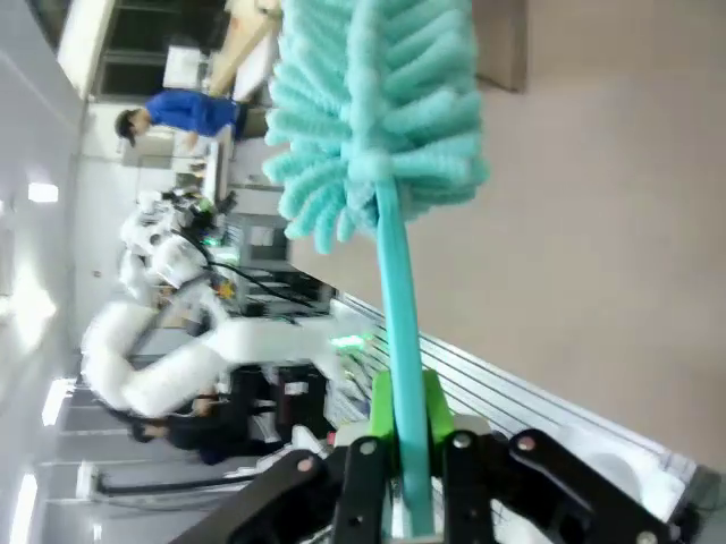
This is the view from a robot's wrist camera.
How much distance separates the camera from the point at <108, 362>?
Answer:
84.1 cm
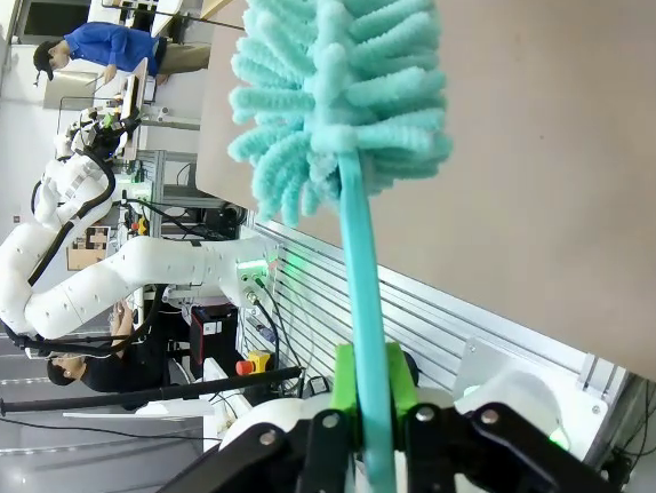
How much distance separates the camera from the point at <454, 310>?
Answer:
59.5 cm
